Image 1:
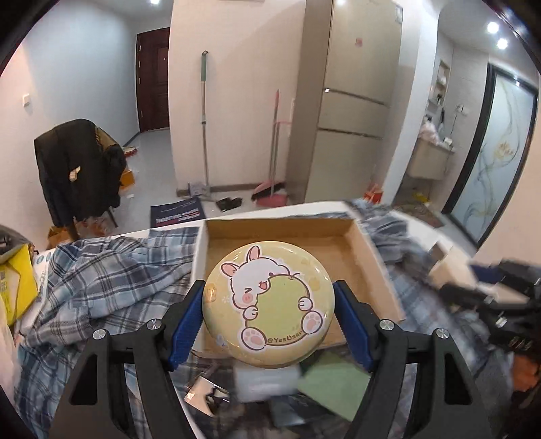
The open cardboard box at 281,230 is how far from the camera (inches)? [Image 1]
12.3
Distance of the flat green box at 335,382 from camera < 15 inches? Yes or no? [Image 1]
yes
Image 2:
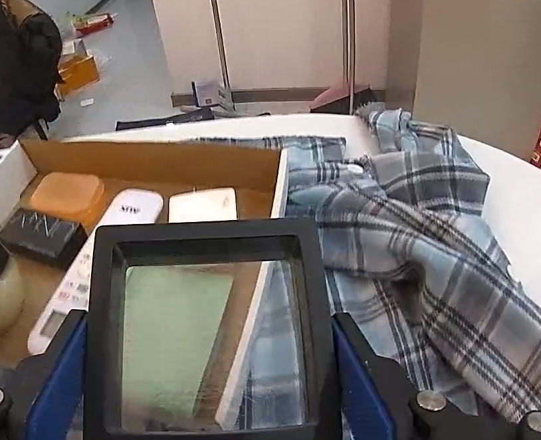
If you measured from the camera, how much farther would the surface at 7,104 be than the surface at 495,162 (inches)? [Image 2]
34.1
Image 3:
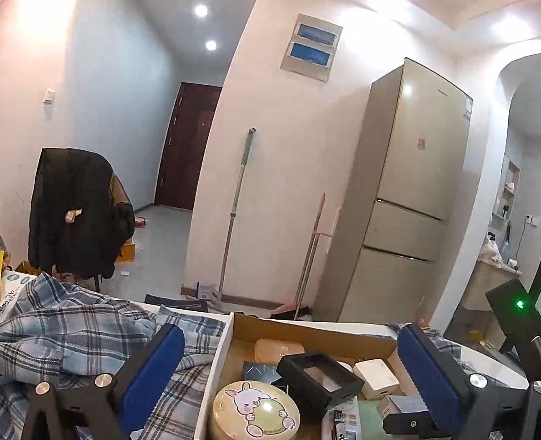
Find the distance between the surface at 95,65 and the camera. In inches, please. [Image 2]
79.8
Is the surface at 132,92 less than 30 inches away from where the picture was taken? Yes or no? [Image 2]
no
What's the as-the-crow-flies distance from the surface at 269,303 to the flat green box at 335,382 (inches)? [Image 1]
5.9
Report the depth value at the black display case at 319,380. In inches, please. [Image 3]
8.1
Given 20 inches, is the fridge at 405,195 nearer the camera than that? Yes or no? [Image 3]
no
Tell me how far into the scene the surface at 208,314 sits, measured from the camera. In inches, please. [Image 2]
4.9
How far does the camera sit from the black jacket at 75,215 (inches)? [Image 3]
40.0
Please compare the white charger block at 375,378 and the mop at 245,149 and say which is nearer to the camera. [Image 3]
white charger block
